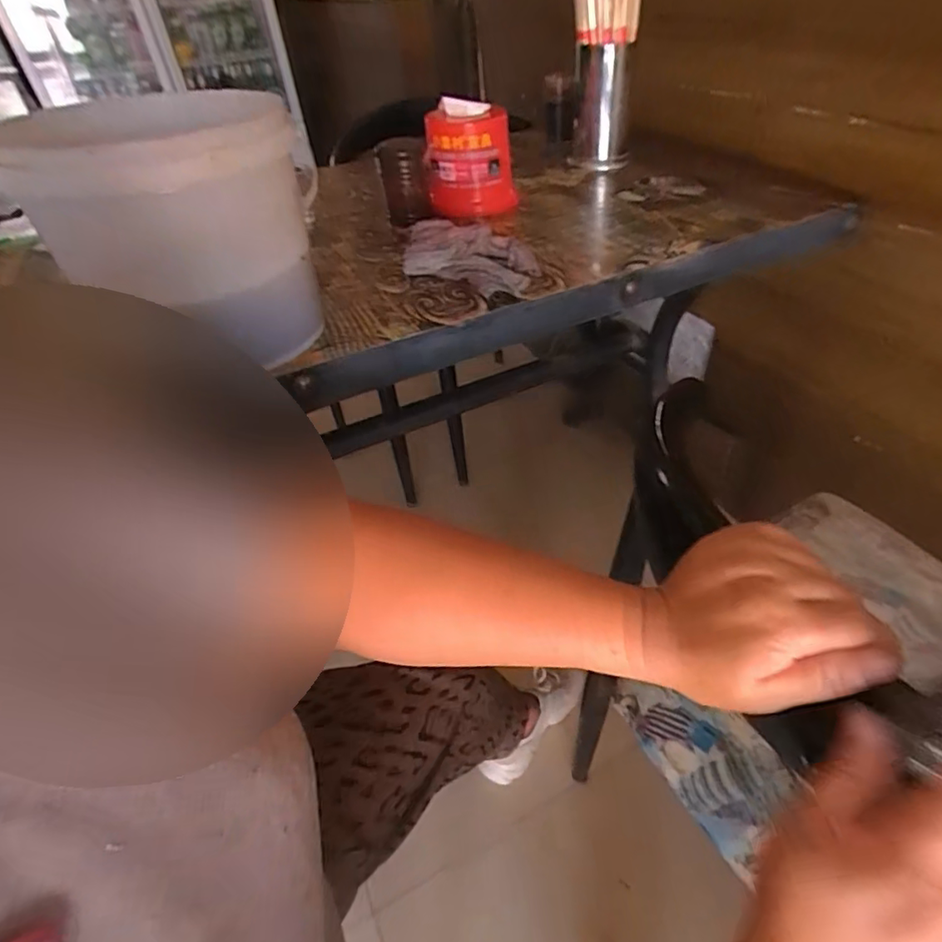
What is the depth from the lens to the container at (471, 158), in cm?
83.4
